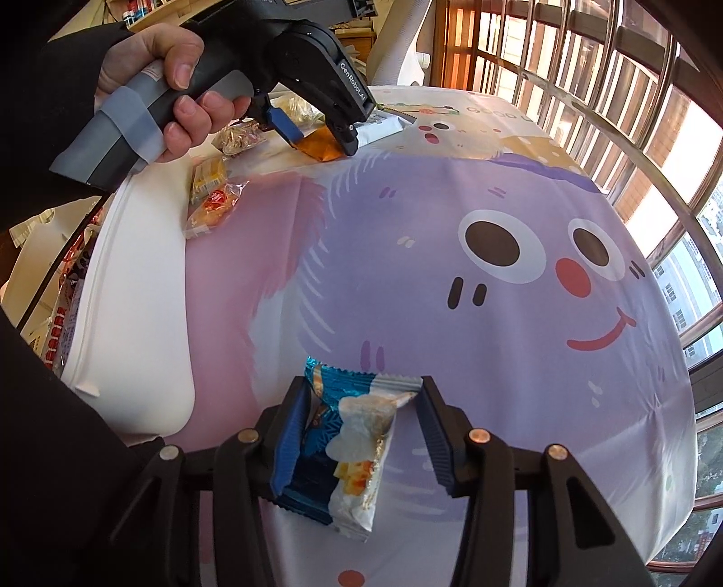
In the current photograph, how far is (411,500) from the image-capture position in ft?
0.34

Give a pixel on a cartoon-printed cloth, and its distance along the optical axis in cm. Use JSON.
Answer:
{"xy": [452, 203], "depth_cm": 18.8}

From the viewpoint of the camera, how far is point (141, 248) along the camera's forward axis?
0.359 ft

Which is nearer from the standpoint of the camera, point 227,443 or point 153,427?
point 227,443

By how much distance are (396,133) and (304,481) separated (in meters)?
0.30

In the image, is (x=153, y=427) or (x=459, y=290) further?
(x=459, y=290)

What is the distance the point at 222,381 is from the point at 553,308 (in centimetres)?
20.0

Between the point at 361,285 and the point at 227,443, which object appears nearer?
the point at 227,443

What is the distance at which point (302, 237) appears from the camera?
0.18 meters

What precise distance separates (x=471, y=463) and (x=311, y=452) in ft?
0.22

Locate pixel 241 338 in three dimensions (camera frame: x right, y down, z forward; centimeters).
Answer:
(-6.9, 1.6, 14.5)

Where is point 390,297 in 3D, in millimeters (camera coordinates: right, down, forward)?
(15, -7, 152)

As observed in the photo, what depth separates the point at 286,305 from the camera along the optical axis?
153 millimetres

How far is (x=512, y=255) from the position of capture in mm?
163

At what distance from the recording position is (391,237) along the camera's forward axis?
0.568ft

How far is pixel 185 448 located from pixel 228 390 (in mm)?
45

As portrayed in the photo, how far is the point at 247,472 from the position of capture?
0.06 m

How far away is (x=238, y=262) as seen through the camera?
6.76 inches
